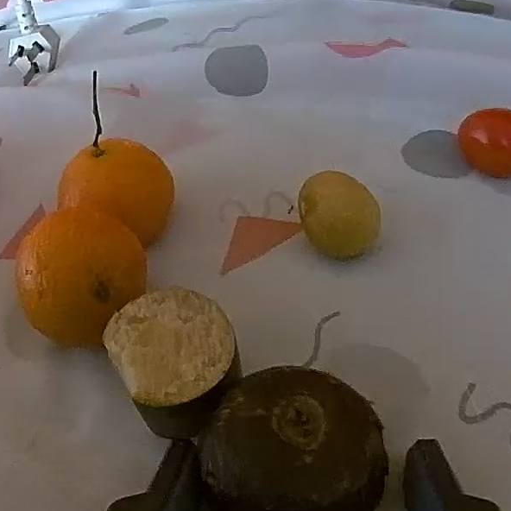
Q1. Listing them right to left as the camera sees them, which should I name first, the red tomato at column 494, row 141 or the tan fruit at column 340, row 216?
1) the tan fruit 2) the red tomato
A1. 2) the red tomato

Q2. Which side of centre would the red tomato at column 494, row 141 appear on in a copy of this photo wrongly mirrored left-to-right once, right or left?
1) left 2) right
A2. 1) left

Q3. Is the tan fruit at column 340, row 216 closer to the image's right edge than to its left edge?
1) no 2) yes
A3. 2) yes

